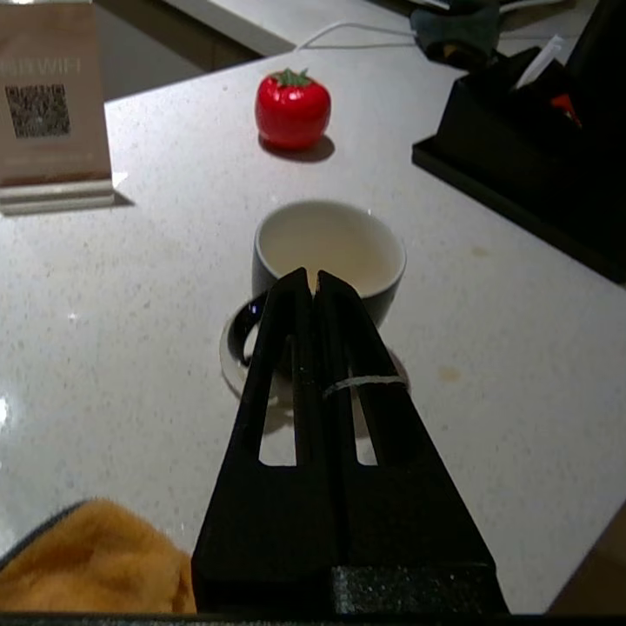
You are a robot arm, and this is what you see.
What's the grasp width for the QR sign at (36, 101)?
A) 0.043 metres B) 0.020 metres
A) 0.043 metres
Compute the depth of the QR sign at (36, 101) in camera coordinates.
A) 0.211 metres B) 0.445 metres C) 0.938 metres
B) 0.445 metres
